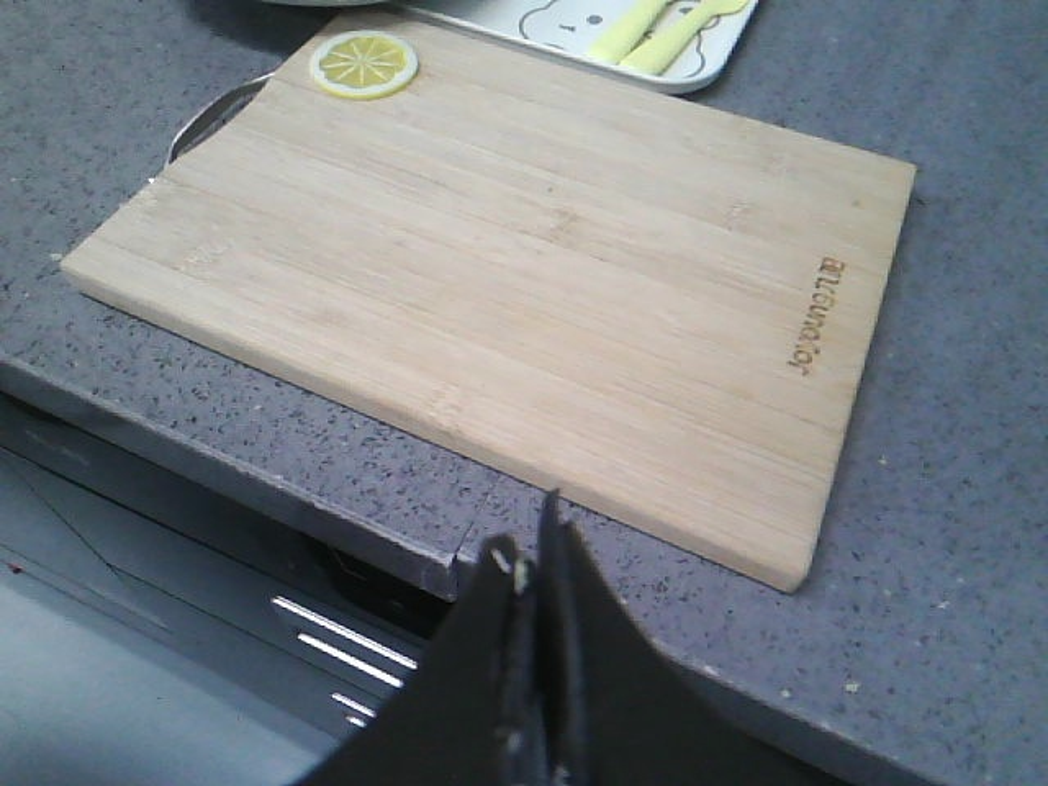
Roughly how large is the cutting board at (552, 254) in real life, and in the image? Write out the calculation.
True span ≈ 31.6 cm
Edge pixels: (233, 120), (857, 382)
Apparent span = √((857 - 233)² + (382 - 120)²) = 677 px
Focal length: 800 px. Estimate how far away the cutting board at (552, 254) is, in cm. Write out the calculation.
Distance from the camera = focal length · true span / apparent span = 800 · 31.6 / 677 = 37.3 cm
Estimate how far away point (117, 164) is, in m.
0.405
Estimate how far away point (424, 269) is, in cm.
35.2
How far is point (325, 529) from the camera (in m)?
0.320
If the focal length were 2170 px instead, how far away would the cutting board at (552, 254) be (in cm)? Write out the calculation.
Distance from the camera = focal length · true span / apparent span = 2170 · 31.6 / 677 = 101.3 cm
